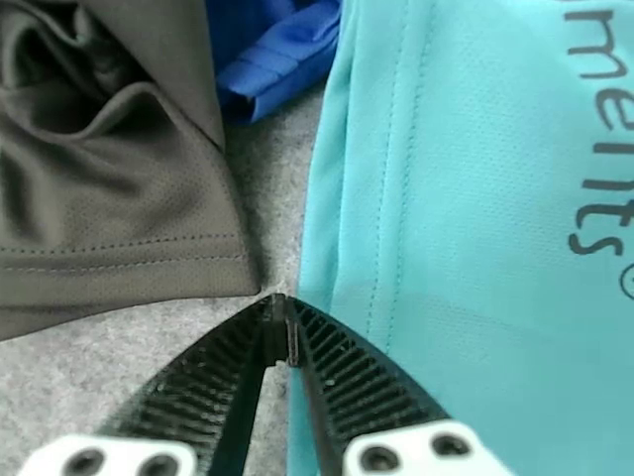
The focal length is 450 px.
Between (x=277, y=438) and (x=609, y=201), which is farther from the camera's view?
(x=277, y=438)

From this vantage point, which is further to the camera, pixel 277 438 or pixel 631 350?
pixel 277 438

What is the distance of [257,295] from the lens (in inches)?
5.17

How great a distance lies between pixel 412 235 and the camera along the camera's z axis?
119 mm

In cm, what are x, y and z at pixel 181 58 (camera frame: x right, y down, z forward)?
(-2.7, -3.8, 9.8)

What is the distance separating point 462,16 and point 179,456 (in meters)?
0.111

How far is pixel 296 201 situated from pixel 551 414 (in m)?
0.090

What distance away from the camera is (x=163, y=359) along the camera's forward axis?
14.2cm

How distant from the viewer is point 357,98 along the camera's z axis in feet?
0.374

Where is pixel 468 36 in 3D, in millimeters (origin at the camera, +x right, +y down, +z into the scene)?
(39, -48, 109)

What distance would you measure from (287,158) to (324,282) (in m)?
0.039

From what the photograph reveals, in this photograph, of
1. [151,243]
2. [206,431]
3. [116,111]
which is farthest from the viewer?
[151,243]

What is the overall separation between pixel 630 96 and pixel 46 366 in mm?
182

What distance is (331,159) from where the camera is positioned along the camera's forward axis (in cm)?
12.0

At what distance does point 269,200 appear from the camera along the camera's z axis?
136mm

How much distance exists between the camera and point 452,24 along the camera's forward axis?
109 mm

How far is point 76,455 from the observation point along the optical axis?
2.84 inches
